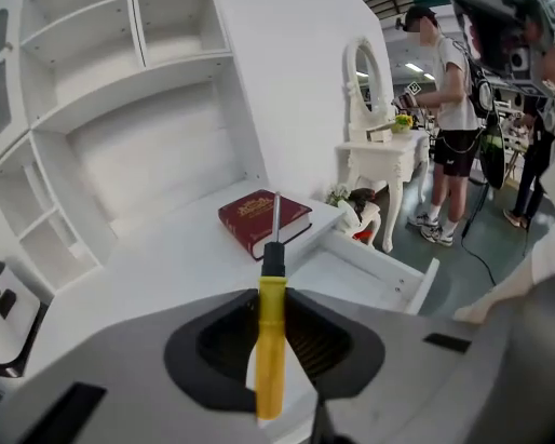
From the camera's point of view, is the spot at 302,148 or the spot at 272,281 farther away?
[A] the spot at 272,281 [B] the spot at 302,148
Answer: B
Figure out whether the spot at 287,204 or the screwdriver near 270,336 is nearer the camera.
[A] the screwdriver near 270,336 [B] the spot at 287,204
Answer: A
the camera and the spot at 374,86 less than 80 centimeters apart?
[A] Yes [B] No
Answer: B
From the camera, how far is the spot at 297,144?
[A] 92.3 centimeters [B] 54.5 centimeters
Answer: A
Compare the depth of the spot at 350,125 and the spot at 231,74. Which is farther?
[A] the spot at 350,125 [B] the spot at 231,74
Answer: A
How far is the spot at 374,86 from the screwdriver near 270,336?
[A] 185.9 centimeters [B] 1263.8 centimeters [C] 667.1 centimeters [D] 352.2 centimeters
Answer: A
